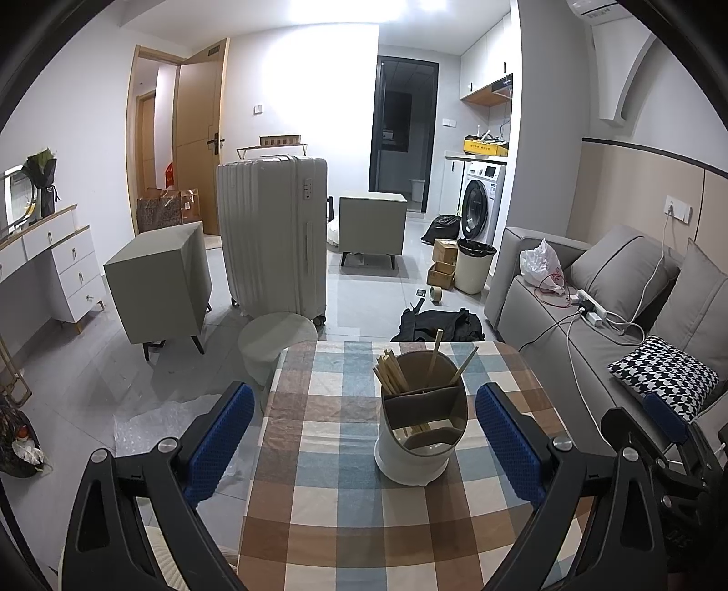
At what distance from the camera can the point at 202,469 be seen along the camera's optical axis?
67 millimetres

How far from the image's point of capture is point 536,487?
0.059m

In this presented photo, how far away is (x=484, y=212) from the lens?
1767mm

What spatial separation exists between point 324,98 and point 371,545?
306.0 centimetres

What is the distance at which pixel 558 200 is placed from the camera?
1.417 metres

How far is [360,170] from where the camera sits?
101.51 inches

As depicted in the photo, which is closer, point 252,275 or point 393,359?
point 393,359

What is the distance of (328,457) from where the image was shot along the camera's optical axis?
392 mm

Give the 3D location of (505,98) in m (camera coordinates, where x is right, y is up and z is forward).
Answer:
(1.451, 2.161, 1.965)

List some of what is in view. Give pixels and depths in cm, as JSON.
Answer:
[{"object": "desk", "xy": [328, 514], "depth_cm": 31.0}, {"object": "white utensil holder", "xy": [421, 437], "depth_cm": 31.8}]

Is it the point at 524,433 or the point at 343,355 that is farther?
the point at 343,355

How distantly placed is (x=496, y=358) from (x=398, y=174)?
3582 millimetres

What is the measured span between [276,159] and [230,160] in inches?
87.44

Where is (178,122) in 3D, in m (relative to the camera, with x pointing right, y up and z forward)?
(-1.861, 1.897, 1.884)

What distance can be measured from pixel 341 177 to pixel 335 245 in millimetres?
921

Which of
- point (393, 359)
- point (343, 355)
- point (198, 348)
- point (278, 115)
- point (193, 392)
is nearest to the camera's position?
point (393, 359)

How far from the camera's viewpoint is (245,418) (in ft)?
0.333

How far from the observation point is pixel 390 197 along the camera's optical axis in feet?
5.571
